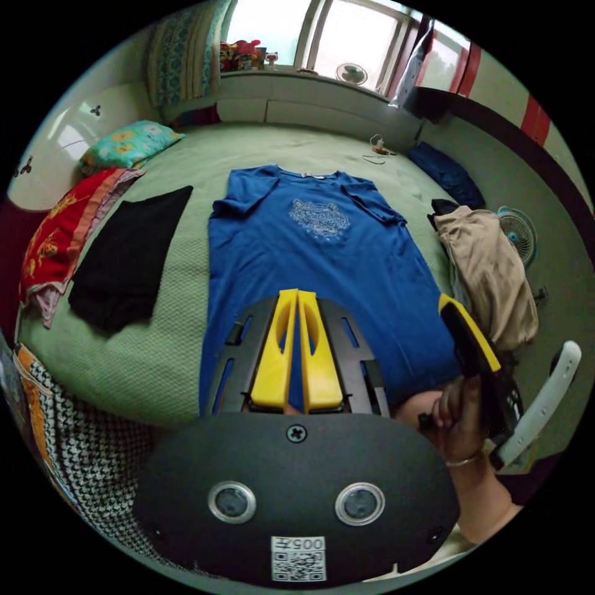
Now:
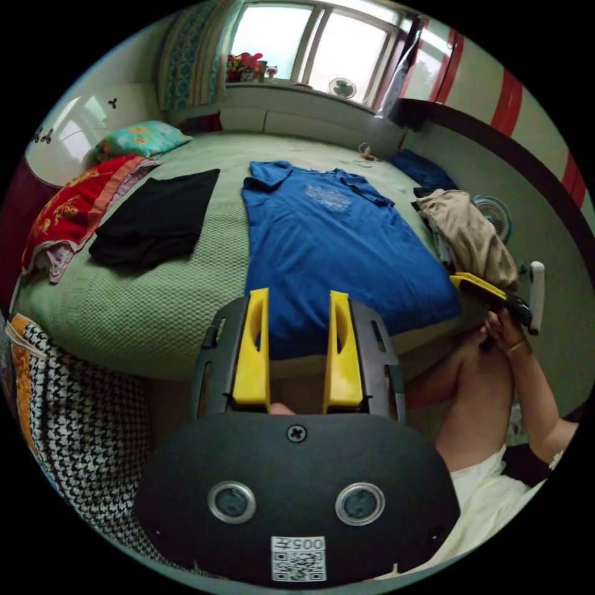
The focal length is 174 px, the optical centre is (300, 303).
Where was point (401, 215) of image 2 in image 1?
[413, 238]
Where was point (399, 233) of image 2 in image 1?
[407, 269]
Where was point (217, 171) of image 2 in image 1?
[190, 189]
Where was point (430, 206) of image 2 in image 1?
[451, 232]
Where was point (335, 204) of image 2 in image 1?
[327, 230]
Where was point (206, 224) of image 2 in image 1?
[165, 275]
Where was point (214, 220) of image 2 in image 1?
[174, 270]
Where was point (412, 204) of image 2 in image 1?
[429, 217]
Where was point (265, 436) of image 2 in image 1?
on the gripper
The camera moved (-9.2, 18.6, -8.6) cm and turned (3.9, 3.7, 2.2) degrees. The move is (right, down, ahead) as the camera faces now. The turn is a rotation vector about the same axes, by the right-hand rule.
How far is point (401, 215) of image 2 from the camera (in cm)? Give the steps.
Same point in image 1: (413, 238)
Lens distortion: too large to triangulate
Estimated depth ≈ 66.9 cm
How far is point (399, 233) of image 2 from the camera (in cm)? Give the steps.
Same point in image 1: (407, 269)
Lens distortion: too large to triangulate
Estimated depth ≈ 57.9 cm
